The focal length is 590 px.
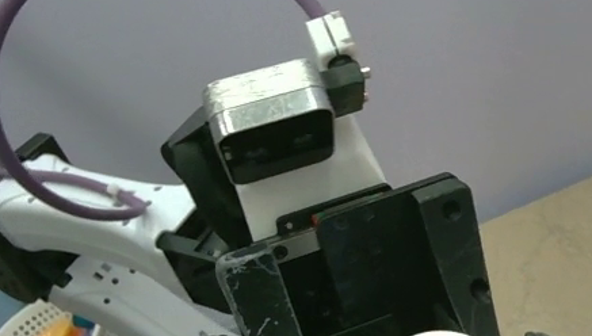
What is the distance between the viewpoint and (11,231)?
48.8cm

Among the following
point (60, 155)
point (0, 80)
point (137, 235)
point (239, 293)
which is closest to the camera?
point (239, 293)

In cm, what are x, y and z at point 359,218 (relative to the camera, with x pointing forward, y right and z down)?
(23.0, 2.6, 2.0)

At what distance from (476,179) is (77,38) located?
523 millimetres

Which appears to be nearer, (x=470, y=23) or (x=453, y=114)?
(x=470, y=23)

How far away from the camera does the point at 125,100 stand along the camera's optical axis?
2.433ft

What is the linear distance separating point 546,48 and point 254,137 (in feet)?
1.968

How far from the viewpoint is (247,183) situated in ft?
0.765

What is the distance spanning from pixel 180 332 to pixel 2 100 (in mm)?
386

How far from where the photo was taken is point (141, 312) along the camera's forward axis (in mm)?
539

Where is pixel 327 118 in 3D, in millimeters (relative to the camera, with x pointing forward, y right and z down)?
(208, 12, -17)

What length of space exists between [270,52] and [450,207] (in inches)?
20.08

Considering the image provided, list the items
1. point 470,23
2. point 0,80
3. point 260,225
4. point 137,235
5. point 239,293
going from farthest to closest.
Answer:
point 0,80
point 470,23
point 137,235
point 260,225
point 239,293

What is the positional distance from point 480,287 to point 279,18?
0.520 meters

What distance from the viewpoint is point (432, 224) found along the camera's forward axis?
8.68 inches

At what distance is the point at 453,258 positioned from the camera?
22.0cm

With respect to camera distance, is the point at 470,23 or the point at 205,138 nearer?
the point at 205,138

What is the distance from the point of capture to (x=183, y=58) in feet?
2.339

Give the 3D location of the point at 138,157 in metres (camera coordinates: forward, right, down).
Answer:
(0.780, -0.194, -0.012)

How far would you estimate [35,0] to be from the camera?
683 mm

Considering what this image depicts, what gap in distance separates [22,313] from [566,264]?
882 mm

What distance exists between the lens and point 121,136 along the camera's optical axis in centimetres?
76.6
